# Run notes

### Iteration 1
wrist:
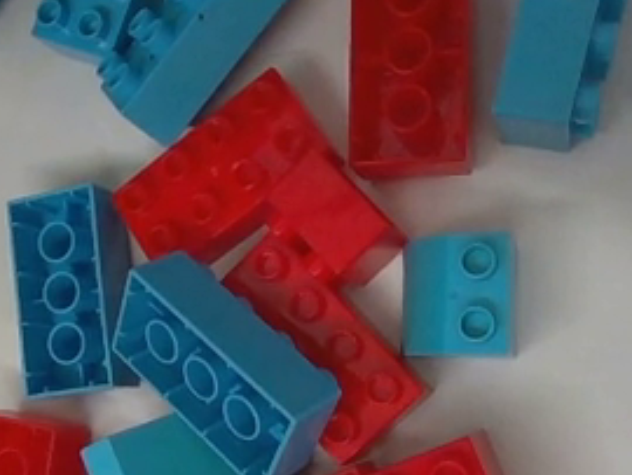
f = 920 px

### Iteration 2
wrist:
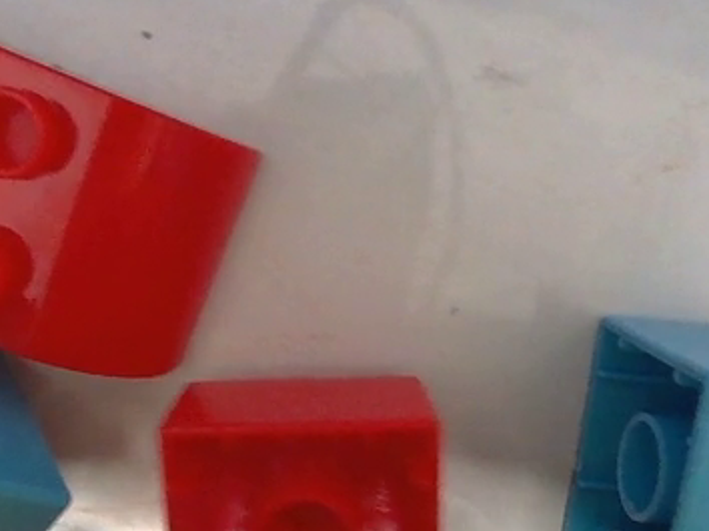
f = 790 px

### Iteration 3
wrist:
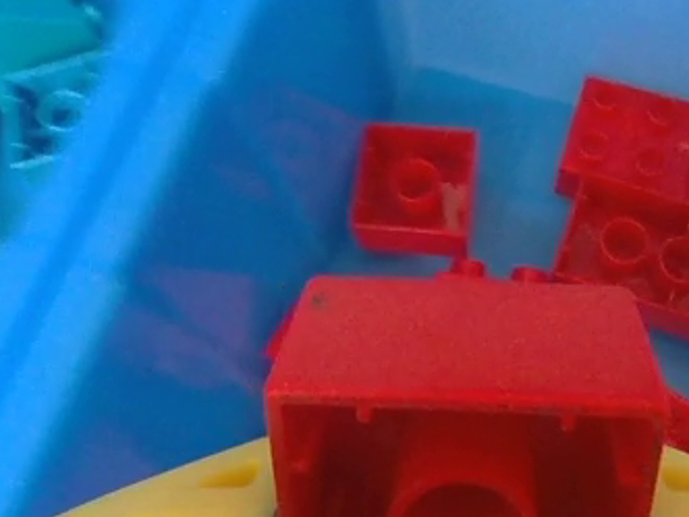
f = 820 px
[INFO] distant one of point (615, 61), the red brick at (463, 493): Point (615, 61).
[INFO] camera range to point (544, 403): 64 millimeters.
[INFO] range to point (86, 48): 270 millimeters.
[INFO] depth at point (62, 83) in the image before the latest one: 85 millimeters.
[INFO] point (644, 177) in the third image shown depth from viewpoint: 216 millimeters.
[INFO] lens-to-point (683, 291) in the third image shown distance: 206 millimeters.
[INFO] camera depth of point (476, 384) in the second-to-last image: 110 millimeters.
